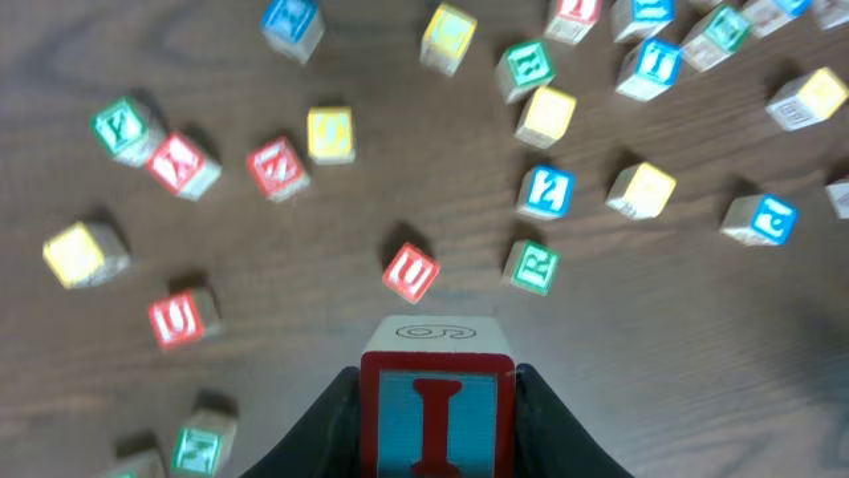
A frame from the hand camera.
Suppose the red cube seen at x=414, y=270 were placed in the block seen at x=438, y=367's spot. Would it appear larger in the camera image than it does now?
Yes.
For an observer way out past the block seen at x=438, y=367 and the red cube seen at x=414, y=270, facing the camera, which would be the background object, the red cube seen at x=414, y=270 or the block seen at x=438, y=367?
The block.
